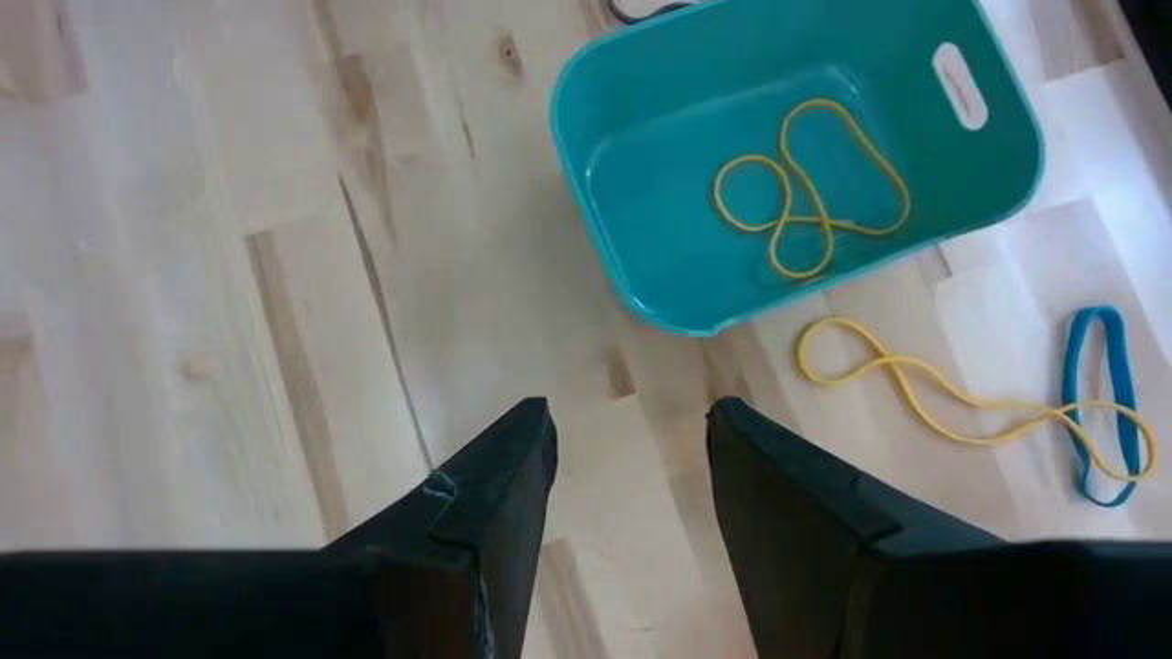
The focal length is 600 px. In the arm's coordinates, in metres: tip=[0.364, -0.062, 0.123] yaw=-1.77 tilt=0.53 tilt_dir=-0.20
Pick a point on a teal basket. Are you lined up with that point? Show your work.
Teal basket: pixel (678, 92)
Where the gripper would land: (609, 430)
Offset right in the image ≈ 0.026 m
Offset up in the image ≈ 0.133 m
Image right, in the arm's axes = (cos(yaw), sin(yaw)) = (cos(-1.77), sin(-1.77)) = (-0.198, -0.980)
Image up, in the arm's axes = (-sin(yaw), cos(yaw)) = (0.980, -0.198)
Move = offset right × image right + offset up × image up = 0.026 × (-0.198, -0.980) + 0.133 × (0.980, -0.198) = (0.125, -0.052) m
Target = tip + move = (0.364, -0.062) + (0.125, -0.052) = (0.489, -0.114) m
Length of the move = √(0.125² + (-0.052)²) = 0.135 m
Lined up (within 0.02 m)? 0.135 ≥ 0.02, so no
